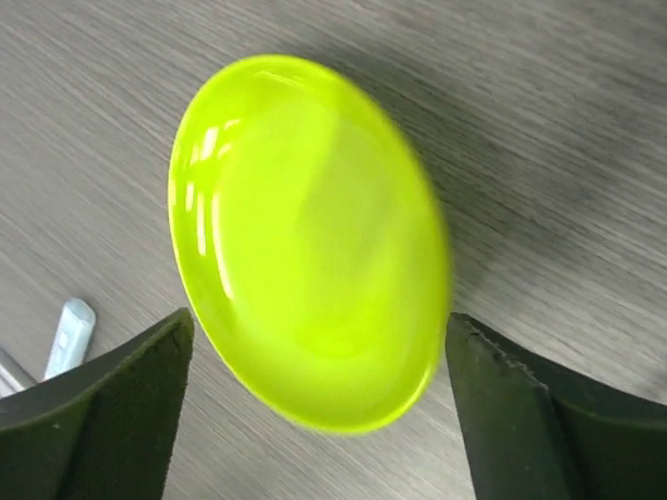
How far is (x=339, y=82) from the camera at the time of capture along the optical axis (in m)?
0.163

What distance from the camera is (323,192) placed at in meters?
0.192

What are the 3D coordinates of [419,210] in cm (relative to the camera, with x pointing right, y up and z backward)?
(2.8, 1.3, -16.2)

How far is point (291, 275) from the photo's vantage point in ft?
0.692

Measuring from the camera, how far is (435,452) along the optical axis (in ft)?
0.703

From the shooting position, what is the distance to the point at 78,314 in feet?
1.051

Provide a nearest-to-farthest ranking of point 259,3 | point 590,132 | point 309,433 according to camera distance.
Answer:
point 590,132 < point 259,3 < point 309,433

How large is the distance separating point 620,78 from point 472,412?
104mm

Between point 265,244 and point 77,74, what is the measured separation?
0.151m

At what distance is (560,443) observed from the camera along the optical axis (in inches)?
3.09

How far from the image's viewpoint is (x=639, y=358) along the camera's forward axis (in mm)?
160

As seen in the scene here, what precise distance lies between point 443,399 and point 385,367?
0.034 m

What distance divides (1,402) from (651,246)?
6.67 inches

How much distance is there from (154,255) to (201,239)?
0.207ft

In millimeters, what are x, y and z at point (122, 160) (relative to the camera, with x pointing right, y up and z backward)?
(-113, 48, -267)

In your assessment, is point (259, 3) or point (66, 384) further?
point (259, 3)

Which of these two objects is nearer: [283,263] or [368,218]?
[368,218]

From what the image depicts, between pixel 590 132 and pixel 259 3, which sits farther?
pixel 259 3

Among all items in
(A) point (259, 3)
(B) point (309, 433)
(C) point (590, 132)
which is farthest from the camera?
(B) point (309, 433)

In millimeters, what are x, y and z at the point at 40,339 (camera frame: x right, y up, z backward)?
(-227, -69, -380)

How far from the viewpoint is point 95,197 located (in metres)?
0.289

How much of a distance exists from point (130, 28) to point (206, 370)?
18.2 cm

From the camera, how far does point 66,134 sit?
286 mm
